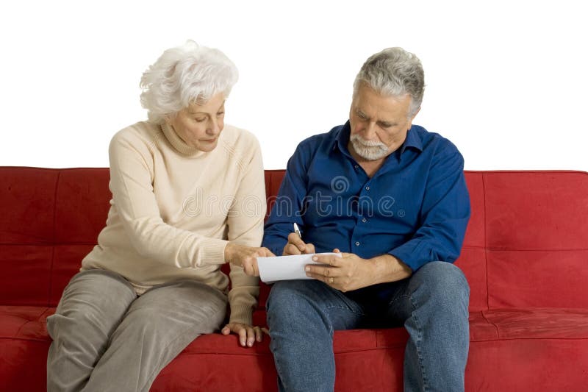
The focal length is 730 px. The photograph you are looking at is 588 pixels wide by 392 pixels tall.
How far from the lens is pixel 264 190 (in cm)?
284

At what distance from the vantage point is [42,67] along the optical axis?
379cm

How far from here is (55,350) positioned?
238cm

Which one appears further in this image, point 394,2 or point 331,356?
point 394,2

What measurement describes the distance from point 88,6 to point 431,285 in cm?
237

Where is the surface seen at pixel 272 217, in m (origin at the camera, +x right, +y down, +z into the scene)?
(-0.08, 0.08, 2.84)

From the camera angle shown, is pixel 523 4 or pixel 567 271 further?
pixel 523 4

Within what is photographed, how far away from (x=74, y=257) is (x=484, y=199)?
1.79 m

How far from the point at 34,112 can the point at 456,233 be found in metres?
2.34

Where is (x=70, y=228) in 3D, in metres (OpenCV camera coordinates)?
(-0.98, 0.14, 3.22)

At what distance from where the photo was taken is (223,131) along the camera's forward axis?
2.81 m

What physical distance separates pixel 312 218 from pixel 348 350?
577 millimetres

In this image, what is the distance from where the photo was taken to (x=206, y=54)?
8.55 ft

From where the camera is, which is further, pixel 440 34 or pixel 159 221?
pixel 440 34

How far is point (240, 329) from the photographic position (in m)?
2.50

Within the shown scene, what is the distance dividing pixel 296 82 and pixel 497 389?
1.89m

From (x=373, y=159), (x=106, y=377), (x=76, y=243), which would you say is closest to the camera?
(x=106, y=377)

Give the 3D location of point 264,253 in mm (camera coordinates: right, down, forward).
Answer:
(-100, 193, 2463)

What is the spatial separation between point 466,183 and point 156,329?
1425 mm

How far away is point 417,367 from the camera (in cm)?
231

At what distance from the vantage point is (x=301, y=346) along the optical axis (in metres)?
2.32

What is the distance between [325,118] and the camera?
3719mm

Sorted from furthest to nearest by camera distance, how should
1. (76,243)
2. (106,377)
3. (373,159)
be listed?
1. (76,243)
2. (373,159)
3. (106,377)
